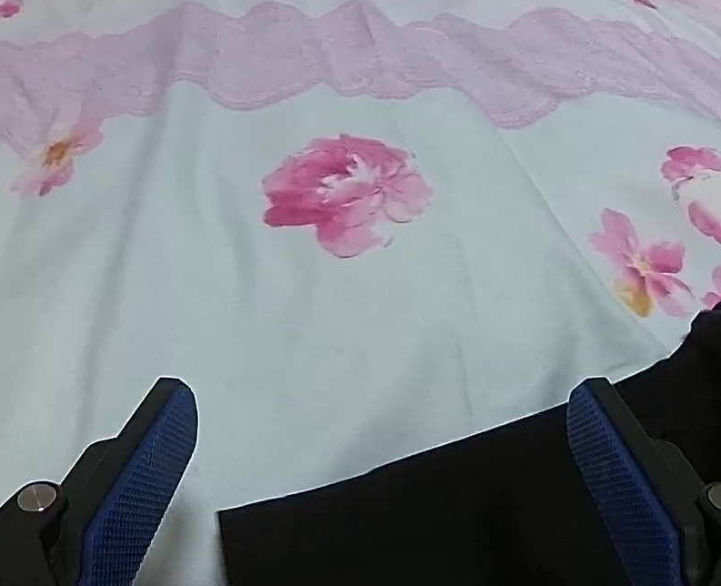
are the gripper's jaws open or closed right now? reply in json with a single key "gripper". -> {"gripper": "open"}
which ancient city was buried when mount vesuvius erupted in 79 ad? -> pompeii was buried by the eruption, along with nearby towns like herculaneum.
Taking depth into account, what's the distance between the floral bed sheet at pixel (353, 55) and the point at (380, 438)? Report lengths in inches. Just the number. -> 9.3
Please tell me the depth of the point at (716, 240) as seen from the camera. Report lengths in inches. Just the number. -> 9.1
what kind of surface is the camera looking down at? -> a pale fabric with a pink floral print
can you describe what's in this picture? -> a pale cloth printed with pink flowers and a lilac lace-like band fills most of the view. a plain black piece of what looks like fabric lies across the lower right. two black and blue gripper fingers reach in from the bottom corners.
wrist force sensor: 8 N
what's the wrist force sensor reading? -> 8 newtons
